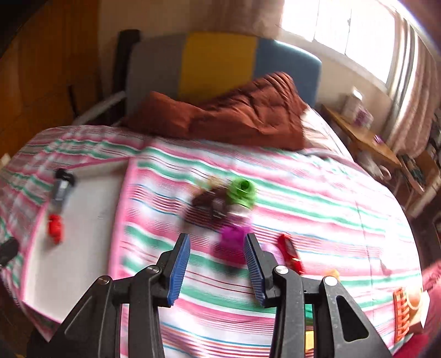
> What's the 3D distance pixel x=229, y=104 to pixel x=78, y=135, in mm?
Around 510 mm.
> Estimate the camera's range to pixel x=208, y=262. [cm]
Approximately 21.0 cm.
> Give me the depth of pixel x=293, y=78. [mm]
That's 668 mm.
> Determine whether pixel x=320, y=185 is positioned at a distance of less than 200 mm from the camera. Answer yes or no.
No.
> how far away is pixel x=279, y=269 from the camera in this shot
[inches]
Roughly 3.0 in from the viewpoint.
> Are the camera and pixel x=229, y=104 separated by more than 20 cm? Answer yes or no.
Yes.
